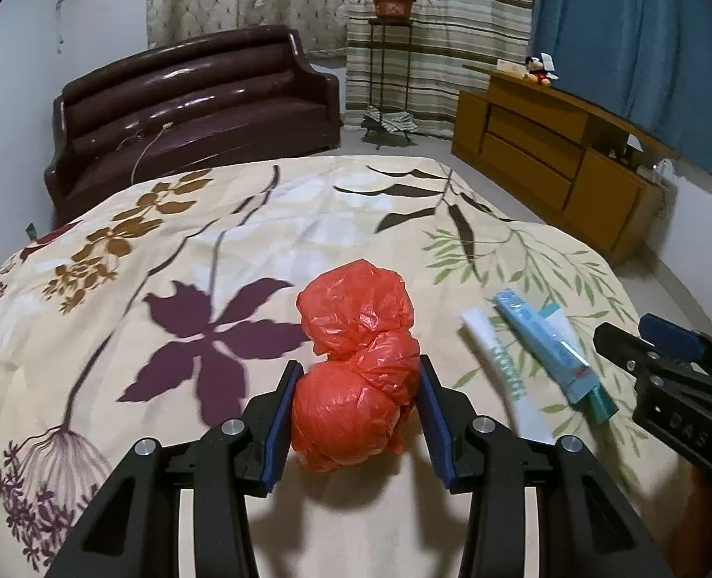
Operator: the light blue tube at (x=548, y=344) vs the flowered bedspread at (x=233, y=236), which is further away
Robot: flowered bedspread
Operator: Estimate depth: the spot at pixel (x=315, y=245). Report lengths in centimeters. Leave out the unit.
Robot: 22.4
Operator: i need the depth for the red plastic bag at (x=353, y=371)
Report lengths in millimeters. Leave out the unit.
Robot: 99
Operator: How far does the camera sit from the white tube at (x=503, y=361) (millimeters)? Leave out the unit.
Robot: 144
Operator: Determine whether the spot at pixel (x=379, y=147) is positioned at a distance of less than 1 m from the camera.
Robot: No
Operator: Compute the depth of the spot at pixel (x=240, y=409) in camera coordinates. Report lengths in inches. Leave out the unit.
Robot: 5.4
